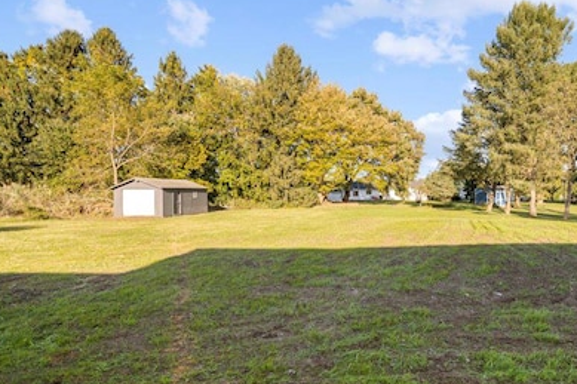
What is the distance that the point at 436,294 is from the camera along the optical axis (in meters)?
6.28

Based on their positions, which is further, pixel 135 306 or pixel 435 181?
pixel 435 181

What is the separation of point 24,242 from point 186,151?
2264 cm

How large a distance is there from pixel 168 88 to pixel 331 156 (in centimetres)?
1527

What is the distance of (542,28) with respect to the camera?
2501 cm

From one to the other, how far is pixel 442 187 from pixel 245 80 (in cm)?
2385

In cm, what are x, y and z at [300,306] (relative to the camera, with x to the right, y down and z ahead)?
(21, 164, 598)

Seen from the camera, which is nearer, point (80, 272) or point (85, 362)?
point (85, 362)

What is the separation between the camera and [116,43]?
39.8 meters

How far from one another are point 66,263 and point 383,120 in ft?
111

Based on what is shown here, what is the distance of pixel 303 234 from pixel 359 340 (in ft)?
36.4

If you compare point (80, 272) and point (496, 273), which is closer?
point (496, 273)

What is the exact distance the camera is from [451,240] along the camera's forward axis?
12.7 meters

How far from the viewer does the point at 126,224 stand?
2219cm

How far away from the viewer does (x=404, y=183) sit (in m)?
41.9

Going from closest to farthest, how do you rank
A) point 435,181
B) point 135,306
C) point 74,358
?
point 74,358 < point 135,306 < point 435,181

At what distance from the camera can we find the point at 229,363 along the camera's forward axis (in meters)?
4.05

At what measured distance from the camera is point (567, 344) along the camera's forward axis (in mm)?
3929

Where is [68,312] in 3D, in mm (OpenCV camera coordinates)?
(-2879, 1619, 6142)

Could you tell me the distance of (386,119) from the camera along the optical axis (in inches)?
1687

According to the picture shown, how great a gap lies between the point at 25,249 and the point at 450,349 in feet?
39.5

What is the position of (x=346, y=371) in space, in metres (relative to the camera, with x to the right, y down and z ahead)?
(0.54, 1.62, 3.68)

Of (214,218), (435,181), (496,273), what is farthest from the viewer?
(435,181)
